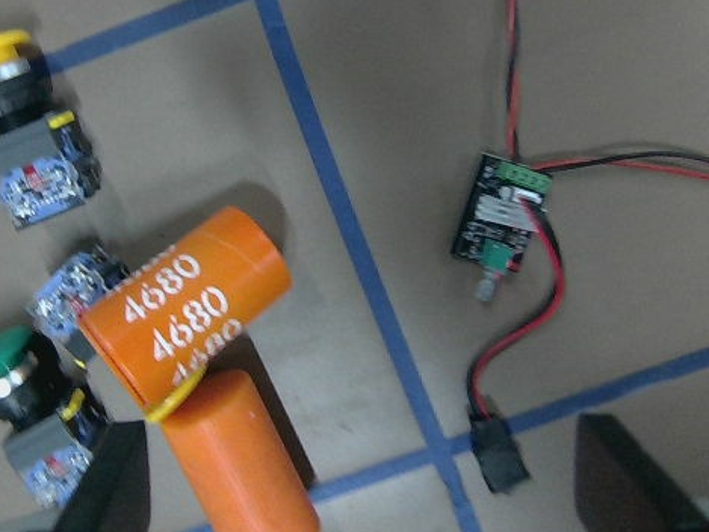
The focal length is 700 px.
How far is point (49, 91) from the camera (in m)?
0.32
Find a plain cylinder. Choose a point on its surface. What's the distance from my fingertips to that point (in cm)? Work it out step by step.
Where the fingertips would meet: pixel (356, 434), depth ≈ 16.0 cm
Plain cylinder: pixel (244, 467), depth ≈ 31.0 cm
Ahead = object depth - fingertip depth = 31.0 - 16.0 = 15.0 cm
Right of the fingertips ≈ -3.8 cm
Down from the fingertips ≈ 6.9 cm
Distance = √(ahead² + right² + down²) = √(15.0² + (-3.8)² + 6.9²) = 16.9 cm
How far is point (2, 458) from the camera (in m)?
0.35
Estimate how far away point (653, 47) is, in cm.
31.6
